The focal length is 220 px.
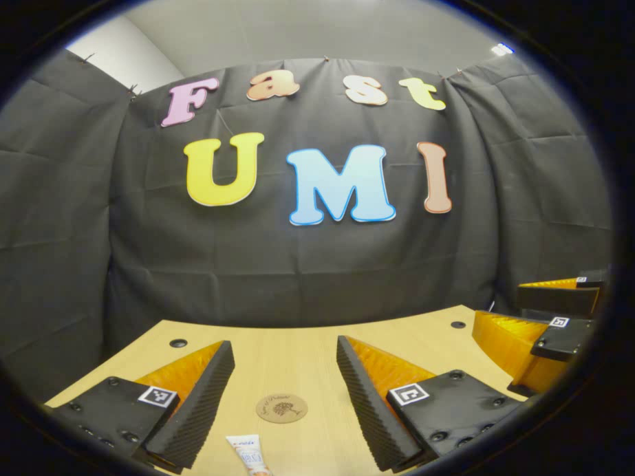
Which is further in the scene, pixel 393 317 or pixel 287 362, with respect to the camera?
pixel 393 317

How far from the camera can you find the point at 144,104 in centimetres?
73.5

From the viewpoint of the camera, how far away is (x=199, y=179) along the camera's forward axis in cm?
82.0

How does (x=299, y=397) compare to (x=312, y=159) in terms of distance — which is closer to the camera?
(x=299, y=397)

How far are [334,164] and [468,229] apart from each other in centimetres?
74.9

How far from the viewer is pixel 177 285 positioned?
0.807 m

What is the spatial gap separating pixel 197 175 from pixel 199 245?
0.354m

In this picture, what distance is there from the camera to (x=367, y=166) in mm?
863

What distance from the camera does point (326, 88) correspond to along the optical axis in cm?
87.8

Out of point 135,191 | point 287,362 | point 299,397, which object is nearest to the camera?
point 299,397

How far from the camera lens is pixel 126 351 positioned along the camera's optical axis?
37.5cm

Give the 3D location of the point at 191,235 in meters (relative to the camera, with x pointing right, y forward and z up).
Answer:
(-0.526, 0.817, 0.014)

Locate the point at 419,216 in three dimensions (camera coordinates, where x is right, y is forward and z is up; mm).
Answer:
(444, 881, 106)

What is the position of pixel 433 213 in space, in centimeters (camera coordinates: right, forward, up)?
(52.8, 89.1, 12.5)

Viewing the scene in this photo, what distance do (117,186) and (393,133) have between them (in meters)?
1.380

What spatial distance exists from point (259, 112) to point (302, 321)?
109.1 cm

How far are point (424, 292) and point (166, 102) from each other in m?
1.725

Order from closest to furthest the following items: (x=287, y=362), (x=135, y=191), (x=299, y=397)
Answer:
(x=299, y=397) → (x=287, y=362) → (x=135, y=191)

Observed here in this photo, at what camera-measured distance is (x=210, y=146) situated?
32.38 inches

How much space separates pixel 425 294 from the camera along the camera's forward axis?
90.4 centimetres

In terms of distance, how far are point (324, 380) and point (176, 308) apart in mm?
772

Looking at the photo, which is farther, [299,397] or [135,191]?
[135,191]

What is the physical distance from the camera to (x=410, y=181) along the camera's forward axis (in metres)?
0.878
